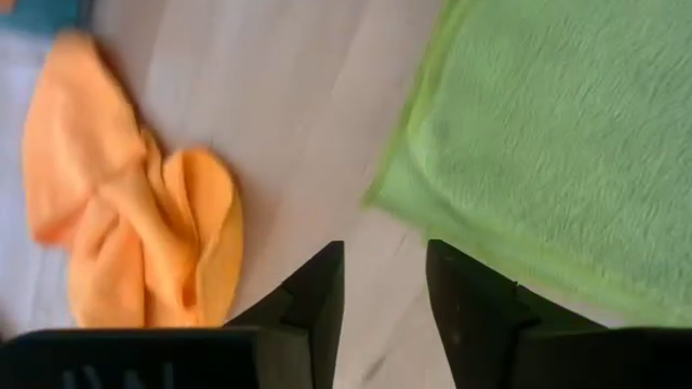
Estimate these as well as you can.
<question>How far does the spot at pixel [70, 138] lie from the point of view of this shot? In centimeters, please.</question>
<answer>25.1 cm.</answer>
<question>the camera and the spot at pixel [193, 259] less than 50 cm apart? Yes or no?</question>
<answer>Yes.</answer>
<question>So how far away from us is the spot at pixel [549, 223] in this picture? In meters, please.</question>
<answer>0.153 m.</answer>
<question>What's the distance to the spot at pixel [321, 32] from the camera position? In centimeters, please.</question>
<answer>18.7 cm.</answer>
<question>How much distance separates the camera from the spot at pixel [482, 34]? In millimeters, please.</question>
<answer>155 mm.</answer>
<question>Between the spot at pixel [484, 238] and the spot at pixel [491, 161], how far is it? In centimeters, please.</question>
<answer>3.6 cm.</answer>
